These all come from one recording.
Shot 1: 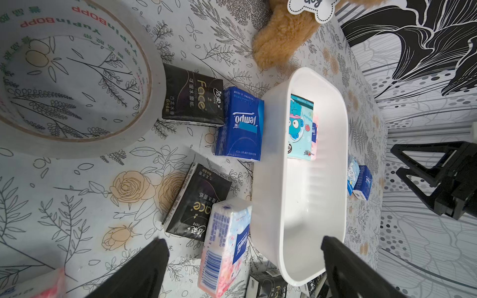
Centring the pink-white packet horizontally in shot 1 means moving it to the right.
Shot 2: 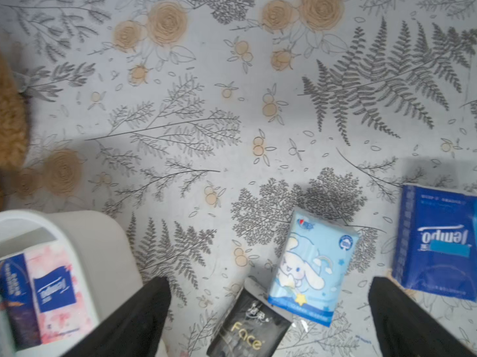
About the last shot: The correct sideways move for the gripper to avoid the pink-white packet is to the right.
